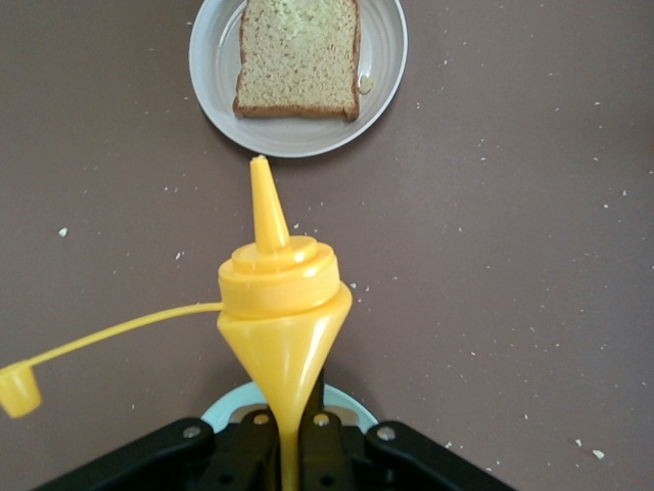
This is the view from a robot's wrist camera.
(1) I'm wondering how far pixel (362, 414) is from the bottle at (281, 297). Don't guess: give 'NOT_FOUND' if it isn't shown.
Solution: My estimate is 25.1 centimetres.
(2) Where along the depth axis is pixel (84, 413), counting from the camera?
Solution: 38.3 centimetres, roughly.
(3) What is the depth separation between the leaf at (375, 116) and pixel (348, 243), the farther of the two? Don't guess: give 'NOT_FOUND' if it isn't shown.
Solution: NOT_FOUND
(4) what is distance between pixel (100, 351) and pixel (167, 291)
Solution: Roughly 9.0 centimetres in a straight line.
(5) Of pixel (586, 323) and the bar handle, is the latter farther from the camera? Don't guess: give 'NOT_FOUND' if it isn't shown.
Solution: NOT_FOUND
